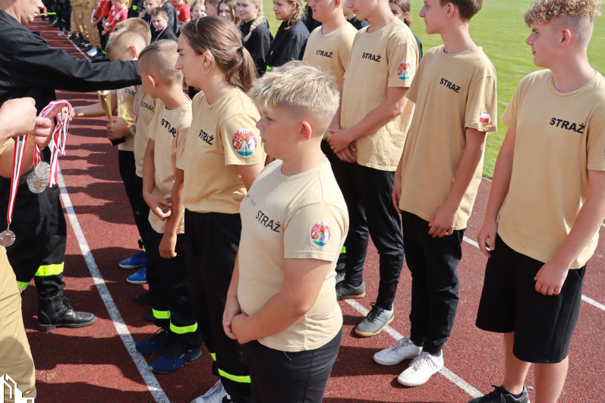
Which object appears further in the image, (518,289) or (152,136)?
(152,136)

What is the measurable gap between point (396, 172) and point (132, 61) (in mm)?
2018

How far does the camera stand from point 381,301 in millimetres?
4438

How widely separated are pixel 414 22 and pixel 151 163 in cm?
2712

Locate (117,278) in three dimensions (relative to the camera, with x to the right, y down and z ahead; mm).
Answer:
(-1707, 713, 5107)

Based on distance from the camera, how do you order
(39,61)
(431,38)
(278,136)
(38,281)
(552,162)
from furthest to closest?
(431,38) → (38,281) → (39,61) → (552,162) → (278,136)

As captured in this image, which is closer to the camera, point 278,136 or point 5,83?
point 278,136

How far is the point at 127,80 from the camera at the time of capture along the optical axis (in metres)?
3.80

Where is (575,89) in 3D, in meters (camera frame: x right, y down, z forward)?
(1.30, -0.54, 2.72)

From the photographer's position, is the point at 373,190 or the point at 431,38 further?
the point at 431,38

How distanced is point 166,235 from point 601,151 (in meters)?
2.48

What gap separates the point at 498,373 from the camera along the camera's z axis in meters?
3.95

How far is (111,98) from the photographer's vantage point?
5280mm

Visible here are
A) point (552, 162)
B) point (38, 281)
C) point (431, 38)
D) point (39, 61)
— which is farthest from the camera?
point (431, 38)

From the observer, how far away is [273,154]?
7.05 feet

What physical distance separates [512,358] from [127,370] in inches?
97.8

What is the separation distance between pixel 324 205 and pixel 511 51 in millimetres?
21255

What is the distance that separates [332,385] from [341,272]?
4.71 ft

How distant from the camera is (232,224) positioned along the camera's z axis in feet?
10.1

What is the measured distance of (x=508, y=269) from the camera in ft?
10.2

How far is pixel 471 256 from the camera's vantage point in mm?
5829

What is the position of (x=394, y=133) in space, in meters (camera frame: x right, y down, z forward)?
(0.69, -0.51, 4.24)

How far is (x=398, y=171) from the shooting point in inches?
154
